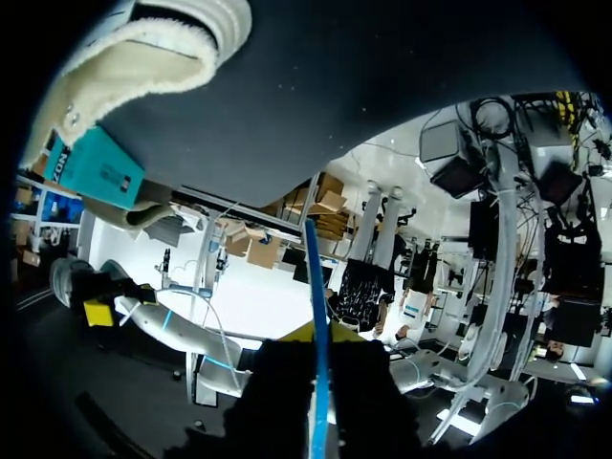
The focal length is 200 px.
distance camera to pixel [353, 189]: 213 centimetres
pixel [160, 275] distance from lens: 257 centimetres
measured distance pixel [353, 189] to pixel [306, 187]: 55 centimetres
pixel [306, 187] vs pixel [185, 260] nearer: pixel [306, 187]
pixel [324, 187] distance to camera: 190 centimetres
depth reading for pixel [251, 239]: 170 centimetres
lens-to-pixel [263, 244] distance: 176 centimetres
